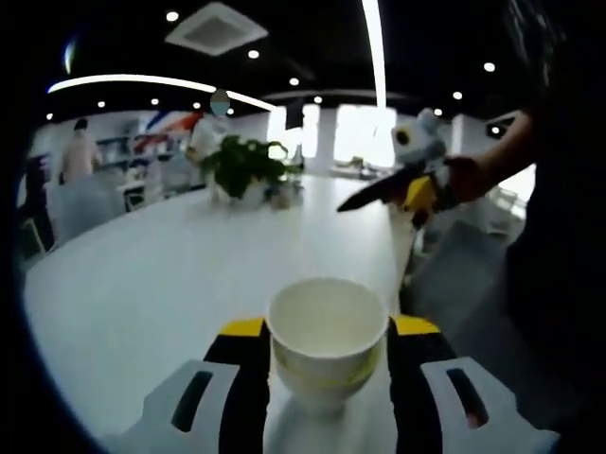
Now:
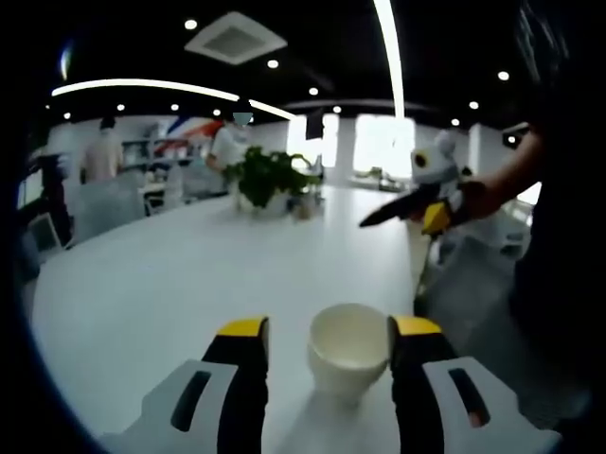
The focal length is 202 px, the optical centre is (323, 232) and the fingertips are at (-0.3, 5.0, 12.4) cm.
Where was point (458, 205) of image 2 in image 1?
[446, 180]
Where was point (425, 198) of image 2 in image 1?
[408, 178]
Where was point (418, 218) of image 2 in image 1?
[401, 200]
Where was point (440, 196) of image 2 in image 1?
[425, 171]
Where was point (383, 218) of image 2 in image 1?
[364, 201]
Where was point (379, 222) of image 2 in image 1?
[360, 206]
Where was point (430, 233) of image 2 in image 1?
[414, 213]
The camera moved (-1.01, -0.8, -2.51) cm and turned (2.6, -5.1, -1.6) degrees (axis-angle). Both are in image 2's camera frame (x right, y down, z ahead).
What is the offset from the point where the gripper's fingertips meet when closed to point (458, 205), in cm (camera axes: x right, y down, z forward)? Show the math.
Same point in image 1: (446, 180)
Lens distortion: too large to triangulate
Depth ≈ 23.8 cm
Right of the camera ≈ 19.1 cm
Down from the camera ≈ -3.8 cm
Offset = (right, down, depth) − fingertips = (19.1, -3.8, 23.8) − (-0.3, 5.0, 12.4) = (19.4, -8.8, 11.4) cm
Would the fingertips close on that exact spot? no
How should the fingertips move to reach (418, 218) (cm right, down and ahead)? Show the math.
Same point in image 1: (401, 200)
Lens distortion: small
With the camera's turn undone = (401, 200) rotated by (-2.6, 5.1, 1.6) degrees = (423, 211)
Disparity in y = 211 − 218 = -7 px, too small to triangulate
Depth ≈ 31.6 cm
Right of the camera ≈ 16.0 cm
Down from the camera ≈ -2.5 cm
Offset = (right, down, depth) − fingertips = (16.0, -2.5, 31.6) − (-0.3, 5.0, 12.4) = (16.3, -7.5, 19.2) cm
Would the fingertips close on that exact spot? no
